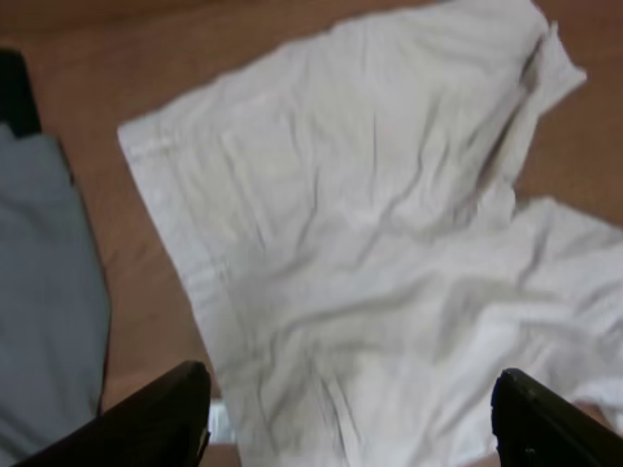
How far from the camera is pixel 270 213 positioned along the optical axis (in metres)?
0.47

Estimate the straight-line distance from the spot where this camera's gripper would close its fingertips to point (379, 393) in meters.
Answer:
0.38

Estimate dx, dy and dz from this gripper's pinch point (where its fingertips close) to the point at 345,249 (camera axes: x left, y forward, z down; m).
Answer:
(-0.030, 0.368, -0.016)

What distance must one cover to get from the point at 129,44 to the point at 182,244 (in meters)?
0.23

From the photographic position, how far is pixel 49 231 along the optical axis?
1.415 ft

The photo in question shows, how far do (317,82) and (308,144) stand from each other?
0.251 ft

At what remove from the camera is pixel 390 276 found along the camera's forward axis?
46.1 centimetres

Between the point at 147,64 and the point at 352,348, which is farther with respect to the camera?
the point at 147,64

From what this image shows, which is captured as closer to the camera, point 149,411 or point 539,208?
point 149,411

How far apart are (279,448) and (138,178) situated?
0.32 m

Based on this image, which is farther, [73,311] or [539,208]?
[539,208]

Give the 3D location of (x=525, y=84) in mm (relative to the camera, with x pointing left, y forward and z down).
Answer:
(-268, 502, -187)

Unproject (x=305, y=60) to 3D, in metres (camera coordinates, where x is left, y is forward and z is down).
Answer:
(0.006, 0.493, -0.202)

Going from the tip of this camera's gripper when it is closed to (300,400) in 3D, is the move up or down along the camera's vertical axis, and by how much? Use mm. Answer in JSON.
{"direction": "down", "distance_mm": 139}

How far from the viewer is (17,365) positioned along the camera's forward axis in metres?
0.40

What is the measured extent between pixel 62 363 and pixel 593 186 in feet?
1.99

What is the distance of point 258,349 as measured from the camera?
444 mm

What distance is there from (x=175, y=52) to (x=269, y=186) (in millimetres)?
184

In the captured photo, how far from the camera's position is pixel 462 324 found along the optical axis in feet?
1.50

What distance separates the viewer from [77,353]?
41.1 centimetres

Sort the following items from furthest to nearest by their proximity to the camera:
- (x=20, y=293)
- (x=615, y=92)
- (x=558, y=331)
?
(x=615, y=92) → (x=558, y=331) → (x=20, y=293)

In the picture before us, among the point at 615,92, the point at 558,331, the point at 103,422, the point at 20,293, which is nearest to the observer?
the point at 103,422

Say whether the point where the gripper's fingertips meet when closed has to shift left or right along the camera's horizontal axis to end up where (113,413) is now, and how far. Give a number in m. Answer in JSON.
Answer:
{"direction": "left", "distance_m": 0.041}

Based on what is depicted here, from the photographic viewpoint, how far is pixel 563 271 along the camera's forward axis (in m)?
0.47

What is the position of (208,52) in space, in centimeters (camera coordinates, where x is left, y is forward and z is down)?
(11.5, 48.9, -20.5)

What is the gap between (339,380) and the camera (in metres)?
0.44

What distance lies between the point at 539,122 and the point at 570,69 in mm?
89
